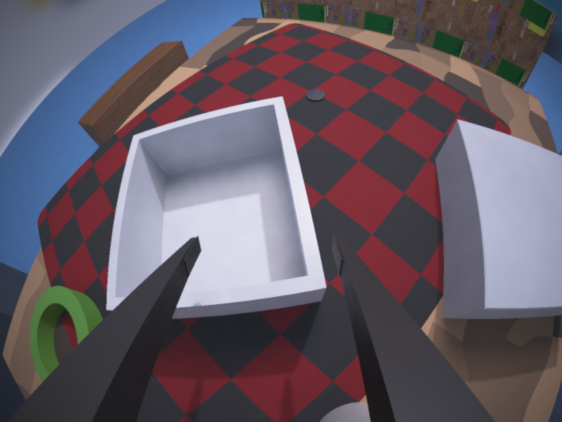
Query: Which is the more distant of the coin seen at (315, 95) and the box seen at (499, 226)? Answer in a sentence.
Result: The more distant is the coin.
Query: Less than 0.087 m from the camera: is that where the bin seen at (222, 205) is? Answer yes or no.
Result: no
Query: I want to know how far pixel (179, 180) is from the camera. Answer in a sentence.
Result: The camera is 0.232 m from pixel (179, 180).
